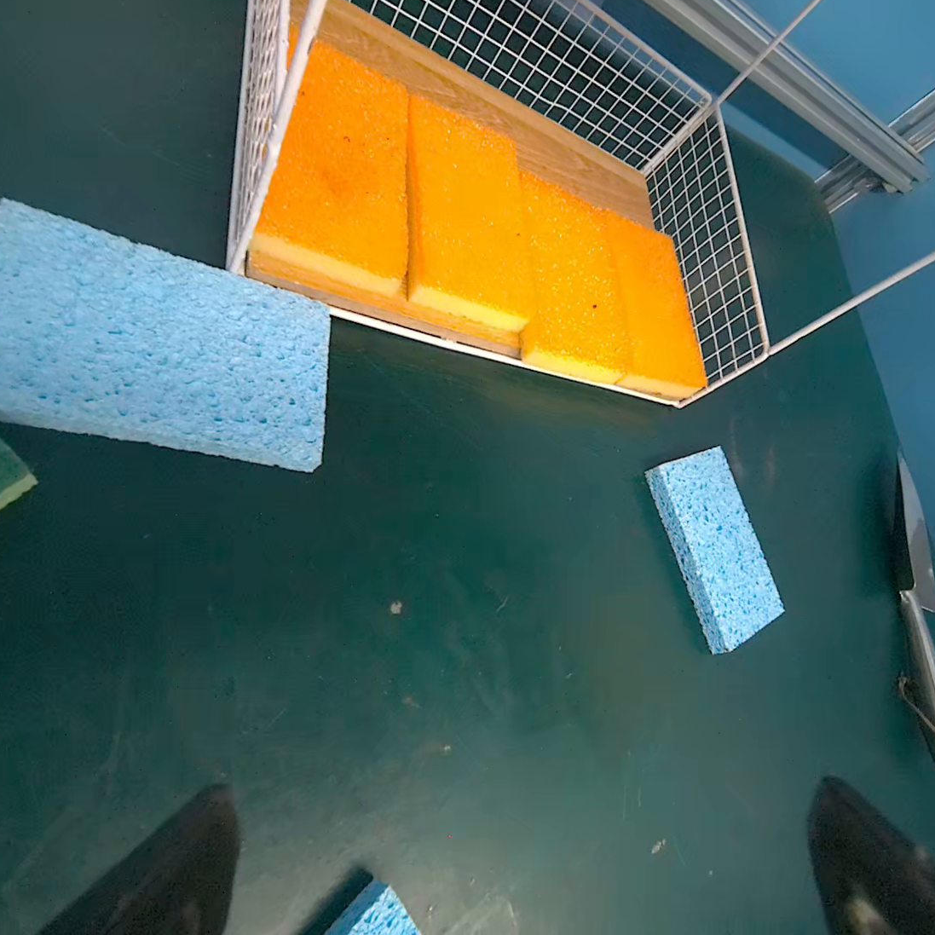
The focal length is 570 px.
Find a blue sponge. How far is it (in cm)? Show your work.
Location: (117, 340)
Opposite edges: (129, 439), (180, 257)
Span in the image = √((180 - 129)² + (439 - 257)²) = 189 px
True span ≈ 7.2 cm
Depth = focal length · true span / span in the image = 570 · 7.2 / 189 = 21.7 cm
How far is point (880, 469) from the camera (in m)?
0.582
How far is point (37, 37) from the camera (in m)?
0.236
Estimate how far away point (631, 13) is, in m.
0.478
